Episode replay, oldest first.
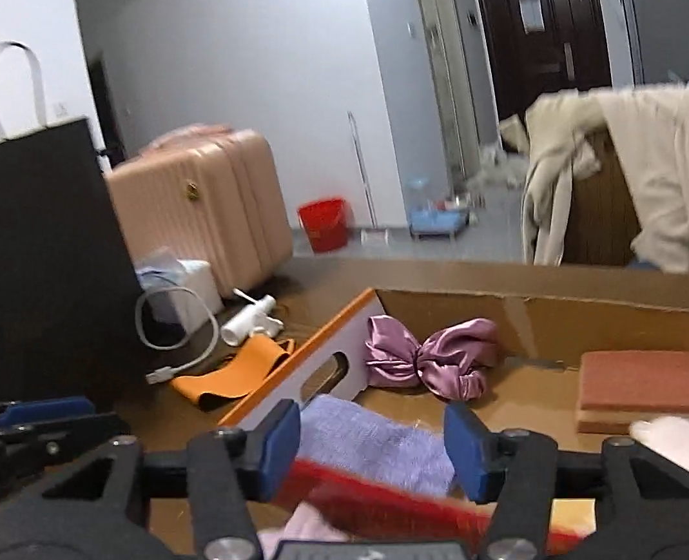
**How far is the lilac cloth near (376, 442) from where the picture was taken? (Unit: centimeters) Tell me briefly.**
32.1 centimeters from the camera.

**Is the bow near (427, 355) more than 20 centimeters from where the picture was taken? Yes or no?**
yes

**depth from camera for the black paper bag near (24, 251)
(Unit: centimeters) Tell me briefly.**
Approximately 41.3 centimeters.

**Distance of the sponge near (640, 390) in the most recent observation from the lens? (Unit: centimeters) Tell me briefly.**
I'd estimate 30.2 centimeters.

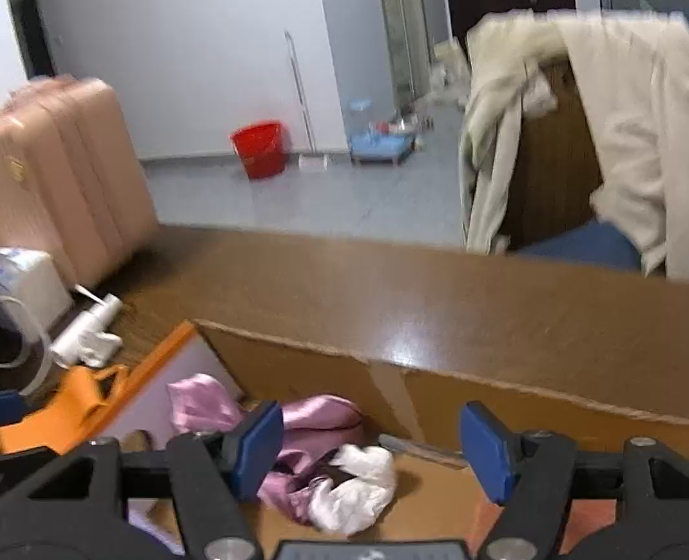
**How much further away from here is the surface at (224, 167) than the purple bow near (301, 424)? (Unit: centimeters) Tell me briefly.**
Around 296.0 centimeters deeper.

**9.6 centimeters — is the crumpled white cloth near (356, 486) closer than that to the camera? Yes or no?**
no

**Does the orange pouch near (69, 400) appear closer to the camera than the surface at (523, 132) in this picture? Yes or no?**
yes

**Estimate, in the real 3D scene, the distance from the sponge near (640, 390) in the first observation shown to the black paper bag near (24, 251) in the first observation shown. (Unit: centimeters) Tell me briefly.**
About 57.2 centimeters.

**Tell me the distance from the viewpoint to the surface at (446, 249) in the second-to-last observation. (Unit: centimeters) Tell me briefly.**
About 276.6 centimeters from the camera.

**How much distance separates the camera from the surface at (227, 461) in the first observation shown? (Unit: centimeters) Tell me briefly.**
The surface at (227, 461) in the first observation shown sits about 8.8 centimeters away.

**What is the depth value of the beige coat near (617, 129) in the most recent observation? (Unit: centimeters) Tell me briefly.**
Roughly 72.6 centimeters.

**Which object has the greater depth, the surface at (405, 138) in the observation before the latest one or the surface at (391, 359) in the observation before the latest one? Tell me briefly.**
I'd go with the surface at (405, 138) in the observation before the latest one.

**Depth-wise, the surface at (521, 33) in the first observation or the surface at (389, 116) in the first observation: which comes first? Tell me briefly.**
The surface at (389, 116) in the first observation, I think.

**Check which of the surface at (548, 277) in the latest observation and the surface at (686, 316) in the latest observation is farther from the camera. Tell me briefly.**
That would be the surface at (548, 277) in the latest observation.

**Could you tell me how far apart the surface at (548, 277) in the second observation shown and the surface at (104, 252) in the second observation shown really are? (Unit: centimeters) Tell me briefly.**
~47.8 centimeters

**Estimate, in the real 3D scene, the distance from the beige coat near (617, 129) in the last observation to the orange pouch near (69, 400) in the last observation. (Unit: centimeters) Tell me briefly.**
Approximately 89.2 centimeters.

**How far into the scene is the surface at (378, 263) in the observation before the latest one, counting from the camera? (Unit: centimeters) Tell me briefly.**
It's roughly 73.0 centimeters from the lens.

